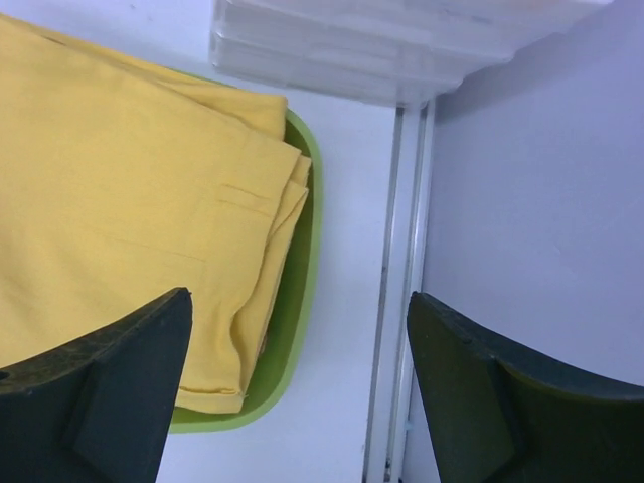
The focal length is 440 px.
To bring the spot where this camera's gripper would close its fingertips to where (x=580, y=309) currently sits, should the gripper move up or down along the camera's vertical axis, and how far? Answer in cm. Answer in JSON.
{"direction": "down", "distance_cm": 3.4}

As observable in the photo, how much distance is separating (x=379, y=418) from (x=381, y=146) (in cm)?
30.1

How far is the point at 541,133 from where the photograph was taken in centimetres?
38.8

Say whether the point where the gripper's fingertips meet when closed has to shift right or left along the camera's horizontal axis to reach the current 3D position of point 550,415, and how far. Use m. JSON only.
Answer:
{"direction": "right", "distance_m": 0.041}

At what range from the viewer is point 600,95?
336 millimetres

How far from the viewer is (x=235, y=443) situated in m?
0.437

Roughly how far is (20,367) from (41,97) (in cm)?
27.7

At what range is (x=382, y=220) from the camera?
0.480 metres

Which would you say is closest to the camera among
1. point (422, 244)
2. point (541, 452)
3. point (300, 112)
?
point (541, 452)

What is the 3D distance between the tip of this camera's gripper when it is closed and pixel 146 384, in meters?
0.059

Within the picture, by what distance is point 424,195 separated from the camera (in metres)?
0.506

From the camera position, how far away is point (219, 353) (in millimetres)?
321

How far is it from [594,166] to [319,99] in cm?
25.6

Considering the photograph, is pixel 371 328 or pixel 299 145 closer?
pixel 299 145

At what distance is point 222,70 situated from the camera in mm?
421

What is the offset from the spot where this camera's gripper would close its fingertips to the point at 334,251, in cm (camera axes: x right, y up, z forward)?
(2.1, 0.8, 31.4)

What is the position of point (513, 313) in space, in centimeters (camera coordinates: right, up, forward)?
(17.3, -6.5, 40.0)

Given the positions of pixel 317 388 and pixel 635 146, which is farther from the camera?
pixel 317 388

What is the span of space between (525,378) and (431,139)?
467mm

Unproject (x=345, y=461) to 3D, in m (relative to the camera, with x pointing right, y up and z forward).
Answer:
(0.026, -0.241, 0.478)

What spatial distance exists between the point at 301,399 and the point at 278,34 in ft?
1.146

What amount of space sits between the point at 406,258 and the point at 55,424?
0.450 meters

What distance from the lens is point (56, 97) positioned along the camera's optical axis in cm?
28.8

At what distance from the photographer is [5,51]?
10.74 inches

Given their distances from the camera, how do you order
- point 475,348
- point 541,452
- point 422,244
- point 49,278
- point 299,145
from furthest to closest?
point 422,244 > point 299,145 > point 49,278 > point 475,348 > point 541,452

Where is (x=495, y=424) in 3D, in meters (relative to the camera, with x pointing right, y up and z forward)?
(0.032, -0.034, 0.082)

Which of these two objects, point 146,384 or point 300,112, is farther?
point 300,112
